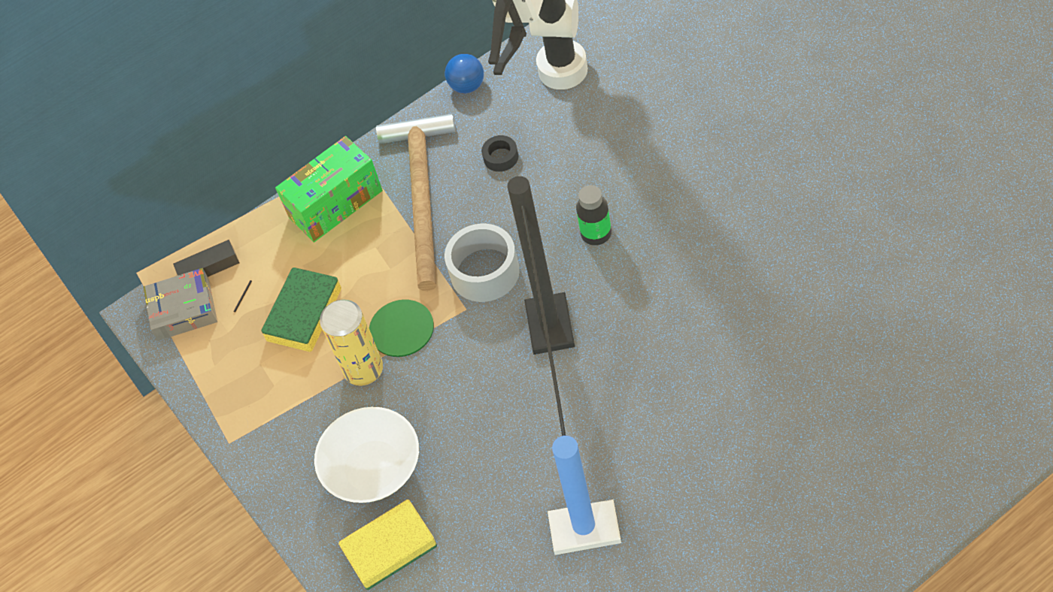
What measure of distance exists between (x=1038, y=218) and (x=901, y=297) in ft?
0.709

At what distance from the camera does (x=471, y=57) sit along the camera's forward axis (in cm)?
221.1

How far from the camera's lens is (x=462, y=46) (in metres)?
2.809

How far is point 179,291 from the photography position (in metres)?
2.079

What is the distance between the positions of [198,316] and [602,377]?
55.0 cm

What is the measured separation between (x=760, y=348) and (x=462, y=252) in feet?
1.380

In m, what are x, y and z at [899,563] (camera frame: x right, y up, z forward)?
(0.429, -0.309, 1.774)

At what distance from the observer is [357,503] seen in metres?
1.907

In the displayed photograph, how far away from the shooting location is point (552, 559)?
1.833 meters

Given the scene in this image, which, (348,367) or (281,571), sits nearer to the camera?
(348,367)

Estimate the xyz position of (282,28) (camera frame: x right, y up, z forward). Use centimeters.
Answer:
(-39.5, 43.3, 249.6)

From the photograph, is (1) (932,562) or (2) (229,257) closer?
(1) (932,562)

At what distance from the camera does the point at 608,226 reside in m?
2.050

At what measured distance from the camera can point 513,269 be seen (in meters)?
2.028

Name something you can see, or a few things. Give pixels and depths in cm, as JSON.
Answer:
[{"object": "sponge", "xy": [300, 309], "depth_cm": 204.2}, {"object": "box", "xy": [329, 188], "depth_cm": 208.6}]

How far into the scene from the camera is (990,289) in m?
1.953

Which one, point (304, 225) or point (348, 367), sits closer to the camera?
point (348, 367)

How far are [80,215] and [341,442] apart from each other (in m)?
0.794
